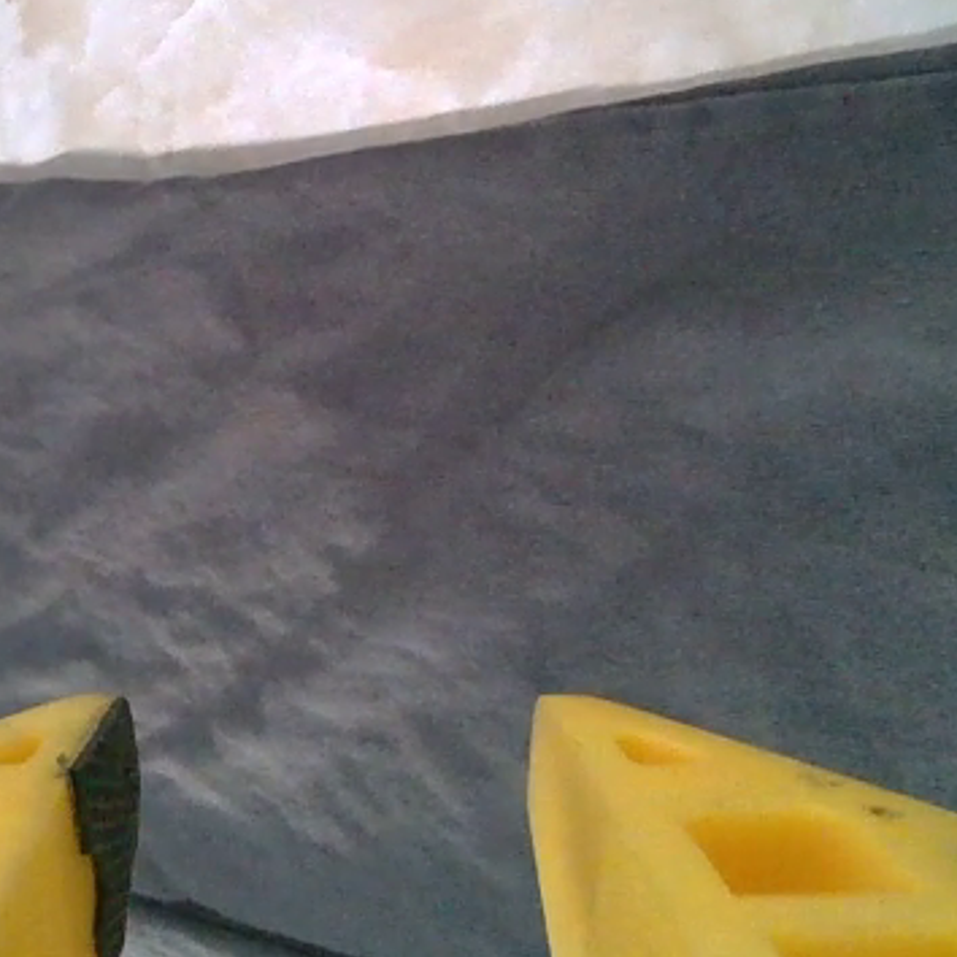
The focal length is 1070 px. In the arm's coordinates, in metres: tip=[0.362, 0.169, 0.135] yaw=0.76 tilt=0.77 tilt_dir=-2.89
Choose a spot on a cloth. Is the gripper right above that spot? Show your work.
Cloth: pixel (747, 414)
Going straight down, the gripper lands at: (781, 490)
Gap right in the picture ≈ -0.007 m
Gap up in the picture ≈ 0.013 m
Picture right, in the arm's axes = (cos(yaw), sin(yaw)) = (cos(0.76), sin(0.76)) = (0.725, 0.689)
Picture up, in the arm's axes = (-sin(yaw), cos(yaw)) = (-0.689, 0.725)
Move = gap right × picture right + gap up × picture up = -0.007 × (0.725, 0.689) + 0.013 × (-0.689, 0.725) = (-0.014, 0.005) m
Target = tip + move = (0.362, 0.169) + (-0.014, 0.005) = (0.348, 0.174) m
Distance to move = √((-0.014)² + 0.005²) = 0.015 m
Lined up (within 0.02 m)? 0.015 < 0.02, so yes
